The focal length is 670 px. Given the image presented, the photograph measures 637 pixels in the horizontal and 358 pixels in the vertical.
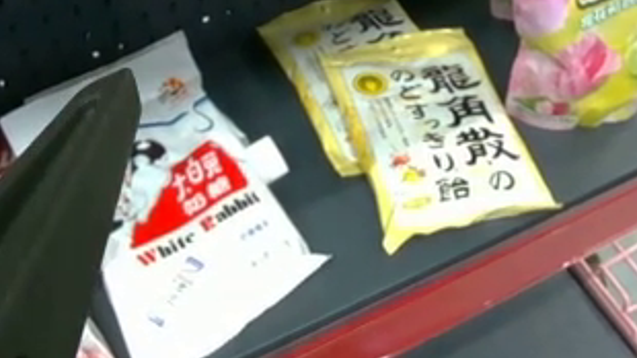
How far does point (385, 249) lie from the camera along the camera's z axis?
472mm

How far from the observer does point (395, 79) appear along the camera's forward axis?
21.07 inches

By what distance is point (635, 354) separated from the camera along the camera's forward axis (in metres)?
0.818

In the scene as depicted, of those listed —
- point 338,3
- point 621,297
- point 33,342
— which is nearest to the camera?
point 33,342

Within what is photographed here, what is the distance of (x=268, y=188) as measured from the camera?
1.662 feet

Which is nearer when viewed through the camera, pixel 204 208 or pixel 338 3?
pixel 204 208

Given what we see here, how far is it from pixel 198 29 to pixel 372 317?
0.296 m

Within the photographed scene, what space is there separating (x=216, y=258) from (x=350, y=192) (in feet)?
0.378

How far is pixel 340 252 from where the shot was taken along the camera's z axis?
1.550 feet

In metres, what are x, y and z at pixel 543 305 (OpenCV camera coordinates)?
(0.289, 0.162, 0.866)

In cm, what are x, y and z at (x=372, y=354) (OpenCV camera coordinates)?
(3.7, 11.8, 46.4)

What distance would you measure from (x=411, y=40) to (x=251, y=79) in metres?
0.142

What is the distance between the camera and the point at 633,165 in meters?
0.513

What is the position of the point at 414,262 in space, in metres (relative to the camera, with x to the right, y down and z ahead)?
(0.066, 0.057, 0.466)

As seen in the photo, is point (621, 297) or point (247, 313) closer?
point (247, 313)

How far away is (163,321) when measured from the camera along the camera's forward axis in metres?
0.424

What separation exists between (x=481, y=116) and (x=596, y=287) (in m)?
0.451

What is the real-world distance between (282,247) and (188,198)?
70 mm

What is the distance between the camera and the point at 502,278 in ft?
1.602

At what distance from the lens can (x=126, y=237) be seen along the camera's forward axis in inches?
17.08

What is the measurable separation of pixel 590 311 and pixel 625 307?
4.8 centimetres

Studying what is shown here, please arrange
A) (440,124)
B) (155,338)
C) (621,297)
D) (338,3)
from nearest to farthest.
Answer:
(155,338)
(440,124)
(338,3)
(621,297)

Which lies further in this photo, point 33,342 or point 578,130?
point 578,130
